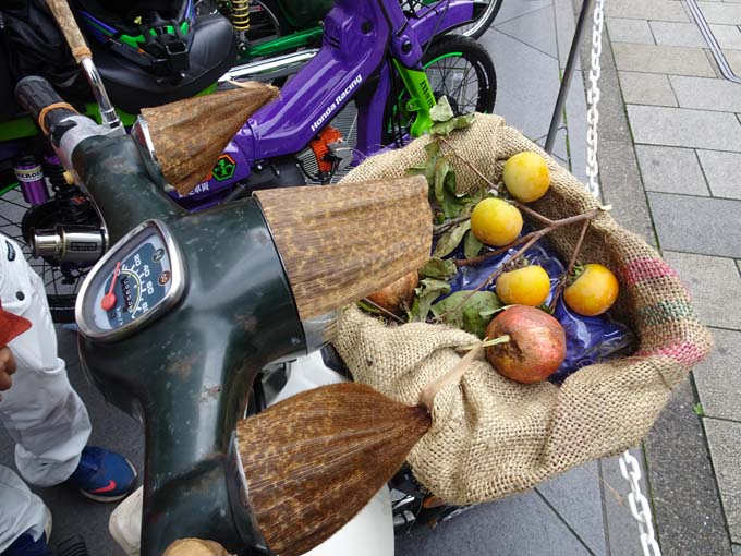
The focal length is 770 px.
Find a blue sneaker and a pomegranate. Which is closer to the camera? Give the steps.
Blue sneaker: pixel (104, 475), depth ≈ 152.9 cm
Pomegranate: pixel (526, 345), depth ≈ 92.4 cm
Compare the depths: 92.4 < 152.9
Closer to the camera: pomegranate
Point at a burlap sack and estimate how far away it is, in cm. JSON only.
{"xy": [498, 407], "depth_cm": 90.9}
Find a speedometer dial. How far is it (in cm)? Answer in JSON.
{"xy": [131, 282], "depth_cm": 62.1}
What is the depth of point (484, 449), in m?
0.85
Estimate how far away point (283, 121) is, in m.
1.85
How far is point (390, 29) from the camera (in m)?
1.86
